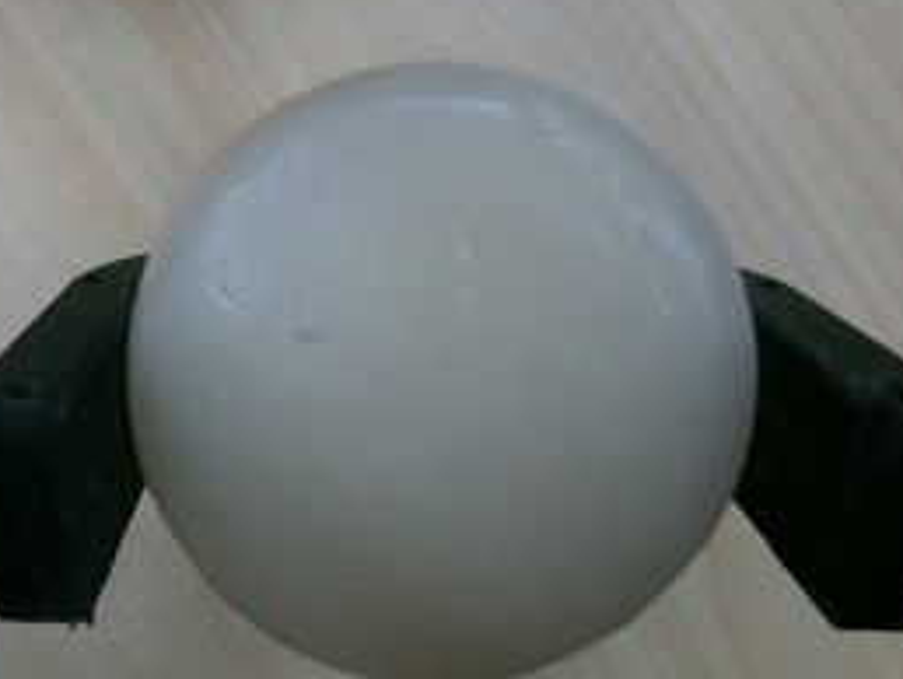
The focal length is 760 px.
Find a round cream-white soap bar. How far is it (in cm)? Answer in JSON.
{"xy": [442, 369], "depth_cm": 7.1}
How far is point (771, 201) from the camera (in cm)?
16.9
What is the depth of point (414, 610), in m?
0.074
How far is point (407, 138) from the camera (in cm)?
7.2
